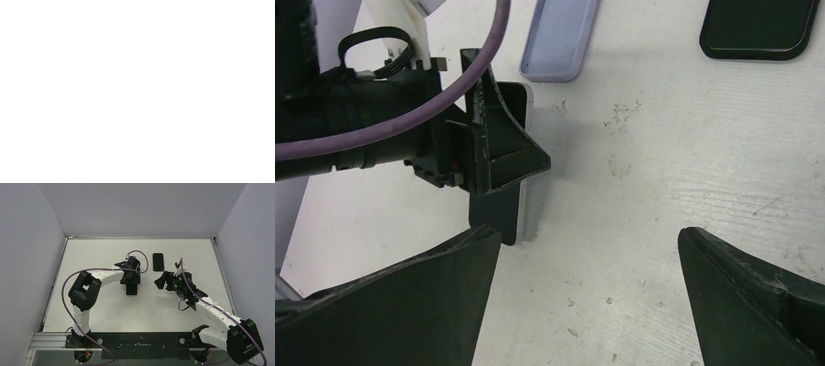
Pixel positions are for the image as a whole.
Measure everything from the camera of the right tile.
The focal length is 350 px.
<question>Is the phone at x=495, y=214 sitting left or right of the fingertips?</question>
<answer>left</answer>
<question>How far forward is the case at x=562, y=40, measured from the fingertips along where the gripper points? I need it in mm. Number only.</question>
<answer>260</answer>
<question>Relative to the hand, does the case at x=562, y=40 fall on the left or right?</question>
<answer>left</answer>
